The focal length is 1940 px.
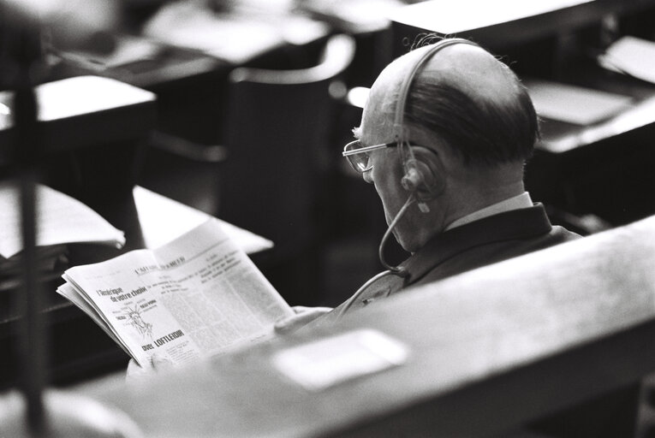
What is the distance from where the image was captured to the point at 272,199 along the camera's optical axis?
5592 millimetres

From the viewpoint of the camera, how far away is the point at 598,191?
516cm

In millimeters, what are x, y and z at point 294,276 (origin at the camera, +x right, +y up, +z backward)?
(-99, -175, -5863)

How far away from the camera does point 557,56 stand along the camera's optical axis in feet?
19.9

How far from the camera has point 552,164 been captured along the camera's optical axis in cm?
494

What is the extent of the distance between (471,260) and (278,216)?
2894 millimetres

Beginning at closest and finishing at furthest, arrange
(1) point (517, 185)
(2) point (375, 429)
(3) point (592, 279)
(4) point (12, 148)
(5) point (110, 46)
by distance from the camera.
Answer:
(4) point (12, 148) → (2) point (375, 429) → (3) point (592, 279) → (1) point (517, 185) → (5) point (110, 46)

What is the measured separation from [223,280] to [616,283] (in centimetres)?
177

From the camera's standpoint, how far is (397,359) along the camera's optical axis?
4.84 feet

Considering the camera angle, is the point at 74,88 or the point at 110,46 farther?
the point at 110,46

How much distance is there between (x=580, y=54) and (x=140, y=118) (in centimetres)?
217

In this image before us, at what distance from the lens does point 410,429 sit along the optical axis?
139cm

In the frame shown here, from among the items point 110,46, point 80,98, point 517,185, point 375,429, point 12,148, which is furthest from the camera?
point 110,46

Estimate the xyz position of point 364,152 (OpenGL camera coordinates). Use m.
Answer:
(0.06, 0.10, -3.05)

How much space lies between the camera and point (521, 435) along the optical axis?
1918 millimetres

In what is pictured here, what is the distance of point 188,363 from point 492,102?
0.68 m

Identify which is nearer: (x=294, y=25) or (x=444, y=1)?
(x=444, y=1)

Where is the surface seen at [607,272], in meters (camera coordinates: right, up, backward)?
(0.26, -0.05, -1.81)

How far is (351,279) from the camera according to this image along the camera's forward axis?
7.62 meters

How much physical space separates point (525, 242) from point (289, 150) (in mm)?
2883

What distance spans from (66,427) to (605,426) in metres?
0.97

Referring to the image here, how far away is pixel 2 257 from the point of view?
145 inches
